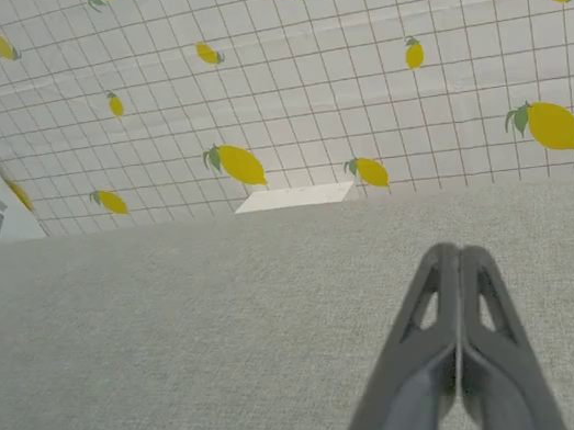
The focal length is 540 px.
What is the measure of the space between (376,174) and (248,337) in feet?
2.256

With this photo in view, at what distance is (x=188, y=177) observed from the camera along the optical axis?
3.760 ft

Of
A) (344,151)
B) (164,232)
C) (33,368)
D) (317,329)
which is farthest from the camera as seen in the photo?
(344,151)

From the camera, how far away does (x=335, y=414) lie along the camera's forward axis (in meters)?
0.248

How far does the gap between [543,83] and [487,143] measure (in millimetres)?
134

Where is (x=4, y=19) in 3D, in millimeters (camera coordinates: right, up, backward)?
(-484, 347, -1103)

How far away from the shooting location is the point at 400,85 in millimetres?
864

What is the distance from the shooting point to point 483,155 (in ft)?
2.836

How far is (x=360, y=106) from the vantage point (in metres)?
0.915

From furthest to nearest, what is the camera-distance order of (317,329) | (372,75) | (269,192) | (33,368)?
(269,192) → (372,75) → (33,368) → (317,329)

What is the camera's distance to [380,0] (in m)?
0.808

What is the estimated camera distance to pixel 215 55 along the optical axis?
0.974m

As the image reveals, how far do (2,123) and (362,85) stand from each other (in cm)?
76.3

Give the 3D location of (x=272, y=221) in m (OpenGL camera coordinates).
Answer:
(-0.010, -0.005, -0.462)

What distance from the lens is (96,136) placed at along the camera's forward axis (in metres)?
1.178

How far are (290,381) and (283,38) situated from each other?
729 mm

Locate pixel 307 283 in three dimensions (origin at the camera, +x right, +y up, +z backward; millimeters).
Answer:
(14, -43, -350)

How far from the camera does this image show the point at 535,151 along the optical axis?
82.4 cm

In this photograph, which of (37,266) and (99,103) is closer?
(37,266)

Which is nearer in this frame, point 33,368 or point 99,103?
point 33,368

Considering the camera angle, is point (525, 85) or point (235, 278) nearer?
point (235, 278)

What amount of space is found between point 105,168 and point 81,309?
83.5 cm

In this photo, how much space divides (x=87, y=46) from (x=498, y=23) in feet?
2.355
